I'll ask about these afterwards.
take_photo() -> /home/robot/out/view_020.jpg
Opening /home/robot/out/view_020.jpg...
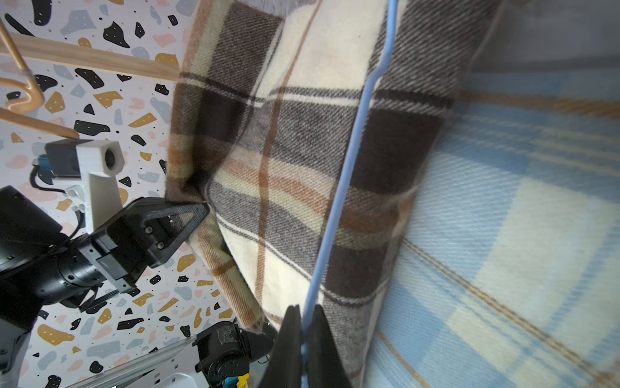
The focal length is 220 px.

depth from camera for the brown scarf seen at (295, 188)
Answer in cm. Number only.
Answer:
14.6
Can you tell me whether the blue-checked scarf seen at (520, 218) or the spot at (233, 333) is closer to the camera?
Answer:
blue-checked scarf seen at (520, 218)
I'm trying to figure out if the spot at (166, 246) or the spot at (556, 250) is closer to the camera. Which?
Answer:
spot at (556, 250)
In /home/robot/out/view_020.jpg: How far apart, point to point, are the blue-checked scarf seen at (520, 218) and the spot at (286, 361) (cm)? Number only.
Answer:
13.2
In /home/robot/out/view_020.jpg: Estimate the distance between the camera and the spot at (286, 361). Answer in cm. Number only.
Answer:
6.4
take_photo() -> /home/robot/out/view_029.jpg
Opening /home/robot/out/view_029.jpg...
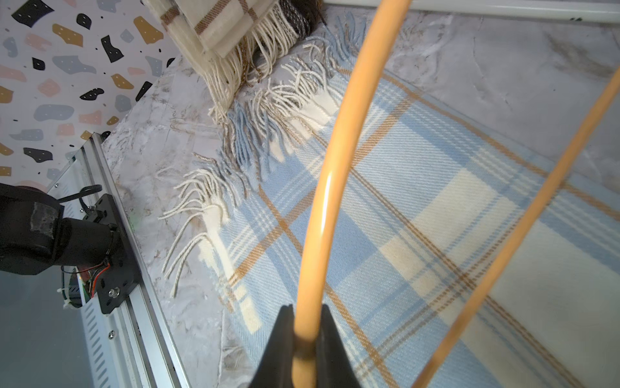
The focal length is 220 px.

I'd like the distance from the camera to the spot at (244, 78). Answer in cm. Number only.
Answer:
36.3
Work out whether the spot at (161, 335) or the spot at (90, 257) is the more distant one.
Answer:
spot at (90, 257)
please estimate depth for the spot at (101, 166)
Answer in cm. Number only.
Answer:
45.9
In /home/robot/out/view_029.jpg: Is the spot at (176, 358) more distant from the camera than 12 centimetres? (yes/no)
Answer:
Yes
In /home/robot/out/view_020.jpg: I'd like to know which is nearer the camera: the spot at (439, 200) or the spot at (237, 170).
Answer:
spot at (439, 200)
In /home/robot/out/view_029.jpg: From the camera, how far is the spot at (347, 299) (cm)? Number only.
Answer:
20.0
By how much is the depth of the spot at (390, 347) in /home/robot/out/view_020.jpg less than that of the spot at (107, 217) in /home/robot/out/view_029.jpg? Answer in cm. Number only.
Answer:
18.2
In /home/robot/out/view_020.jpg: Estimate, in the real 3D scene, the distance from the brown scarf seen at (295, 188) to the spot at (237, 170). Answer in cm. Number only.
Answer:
8.6
